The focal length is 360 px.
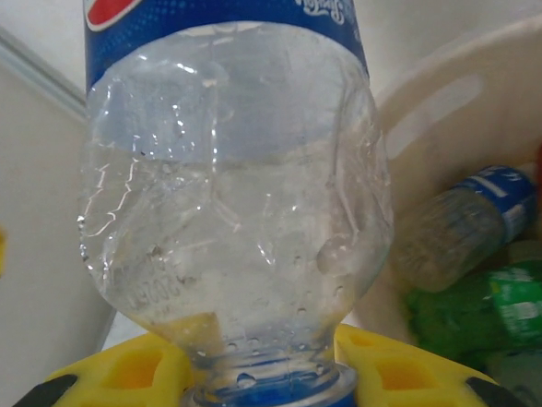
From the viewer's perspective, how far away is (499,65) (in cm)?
25.3

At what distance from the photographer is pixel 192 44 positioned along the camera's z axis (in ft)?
0.241

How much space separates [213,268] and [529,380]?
246mm

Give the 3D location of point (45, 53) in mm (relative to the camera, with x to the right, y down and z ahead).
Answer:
(-393, -262, 625)

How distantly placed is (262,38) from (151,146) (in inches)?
1.24

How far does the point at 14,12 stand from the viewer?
1.807ft

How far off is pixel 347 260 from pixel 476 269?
0.889ft

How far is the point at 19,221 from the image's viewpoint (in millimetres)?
653

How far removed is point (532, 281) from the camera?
10.13 inches

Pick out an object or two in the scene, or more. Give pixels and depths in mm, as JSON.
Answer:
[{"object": "bin", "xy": [456, 68], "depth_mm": 252}]

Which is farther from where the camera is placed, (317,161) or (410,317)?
(410,317)

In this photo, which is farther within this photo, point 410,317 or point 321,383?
point 410,317

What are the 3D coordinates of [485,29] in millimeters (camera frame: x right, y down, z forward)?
(145, -117, 241)

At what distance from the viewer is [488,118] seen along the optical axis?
0.292m

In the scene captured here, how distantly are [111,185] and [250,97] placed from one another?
34 mm

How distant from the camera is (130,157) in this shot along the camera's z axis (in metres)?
0.075

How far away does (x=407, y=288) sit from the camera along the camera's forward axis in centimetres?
32.0
